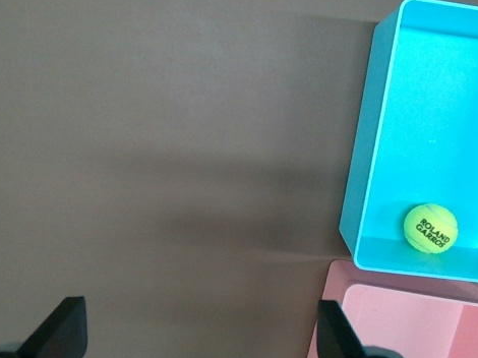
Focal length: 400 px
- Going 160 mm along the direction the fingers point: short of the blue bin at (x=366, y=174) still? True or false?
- true
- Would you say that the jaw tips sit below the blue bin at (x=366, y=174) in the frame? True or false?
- true
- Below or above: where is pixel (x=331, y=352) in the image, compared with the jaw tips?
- below
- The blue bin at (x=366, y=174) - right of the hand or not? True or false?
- true
